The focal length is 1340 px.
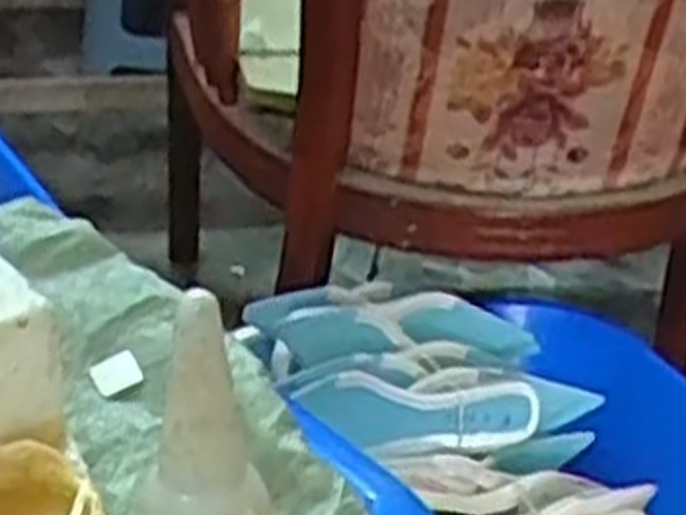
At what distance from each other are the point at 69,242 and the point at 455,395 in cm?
38.4

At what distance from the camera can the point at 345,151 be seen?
1.21m

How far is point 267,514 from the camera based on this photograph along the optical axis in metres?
0.68

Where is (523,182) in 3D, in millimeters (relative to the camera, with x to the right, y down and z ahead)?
(159, -66, 1209)

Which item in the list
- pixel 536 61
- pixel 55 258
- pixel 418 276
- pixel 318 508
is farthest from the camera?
pixel 418 276

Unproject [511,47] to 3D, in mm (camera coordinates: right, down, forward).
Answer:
(137, -171, 1123)

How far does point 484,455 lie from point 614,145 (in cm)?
30.1

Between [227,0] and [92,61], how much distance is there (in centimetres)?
99.2

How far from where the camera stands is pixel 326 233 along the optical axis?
127.3 centimetres

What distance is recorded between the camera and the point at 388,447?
3.635 ft

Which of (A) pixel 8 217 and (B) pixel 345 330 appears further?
(B) pixel 345 330

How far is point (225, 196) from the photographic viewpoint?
5.677 feet

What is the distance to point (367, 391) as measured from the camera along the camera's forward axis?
3.560 ft

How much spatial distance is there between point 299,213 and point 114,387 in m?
0.51

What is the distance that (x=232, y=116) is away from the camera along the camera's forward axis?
1.31 m

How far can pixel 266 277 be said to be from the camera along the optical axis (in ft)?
5.64

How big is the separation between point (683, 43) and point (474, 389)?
33.0cm

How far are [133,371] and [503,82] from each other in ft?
1.64

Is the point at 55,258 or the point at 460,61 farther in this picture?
the point at 460,61

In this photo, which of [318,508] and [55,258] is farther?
[55,258]

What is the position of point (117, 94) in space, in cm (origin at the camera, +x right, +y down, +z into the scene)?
(-32.1, -23.2, 190.7)

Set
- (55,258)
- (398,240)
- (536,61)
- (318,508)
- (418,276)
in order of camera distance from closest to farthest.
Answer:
(318,508) → (55,258) → (536,61) → (398,240) → (418,276)

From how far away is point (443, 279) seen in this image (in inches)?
64.19
